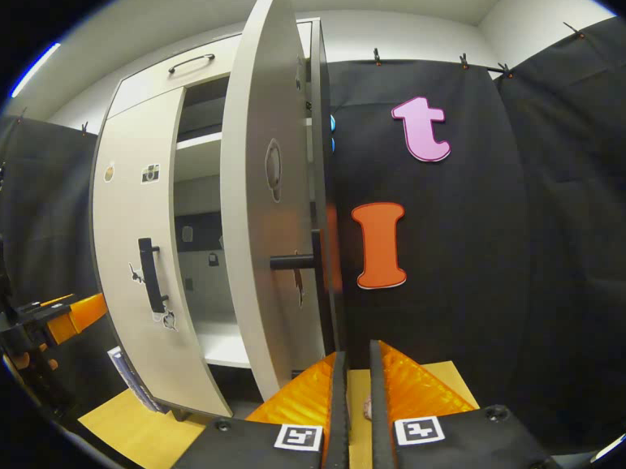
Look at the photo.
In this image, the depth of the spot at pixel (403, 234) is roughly 47.4 centimeters.
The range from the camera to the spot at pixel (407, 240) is 47.3 centimeters.
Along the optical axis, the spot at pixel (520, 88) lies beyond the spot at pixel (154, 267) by 17.3 centimeters.
